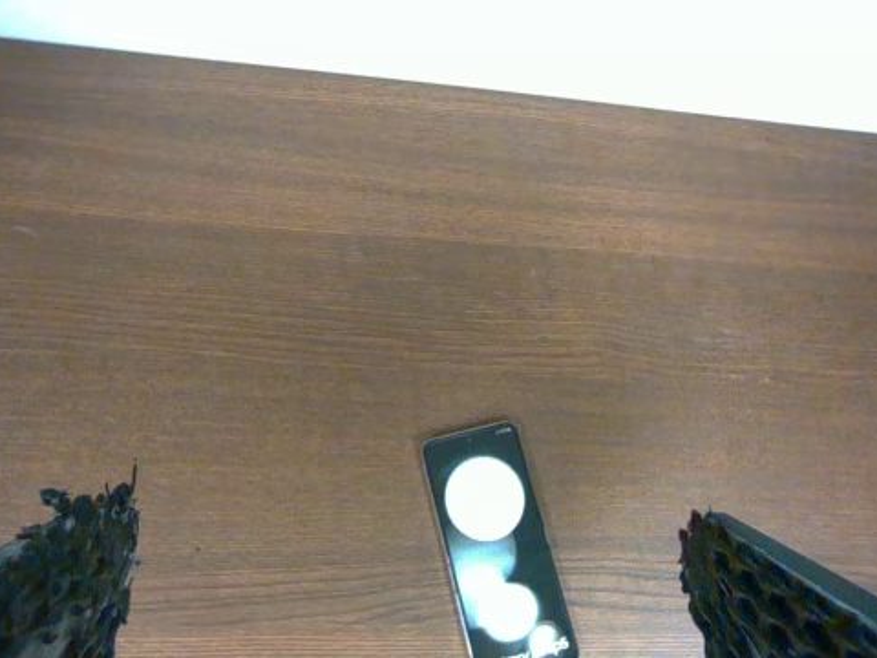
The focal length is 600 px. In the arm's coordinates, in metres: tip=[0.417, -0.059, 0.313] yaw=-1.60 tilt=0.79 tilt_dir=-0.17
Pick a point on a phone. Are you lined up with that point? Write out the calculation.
Phone: at (512, 602)
Spot straight below the gripper: (352, 530)
Gap right in the picture ≈ 0.107 m
Gap up in the picture ≈ -0.046 m
Picture right, in the arm's axes = (cos(yaw), sin(yaw)) = (cos(-1.60), sin(-1.60)) = (-0.029, -1.000)
Picture up, in the arm's axes = (-sin(yaw), cos(yaw)) = (1.000, -0.029)
Move = gap right · picture right + gap up · picture up = 0.107 · (-0.029, -1.000) + (-0.046) · (1.000, -0.029) = (-0.049, -0.106) m
New position = tip + move = (0.417, -0.059) + (-0.049, -0.106) = (0.368, -0.165) m
Distance to move = √((-0.049)² + (-0.106)²) = 0.117 m
Lined up (within 0.02 m)? 0.117 ≥ 0.02, so no
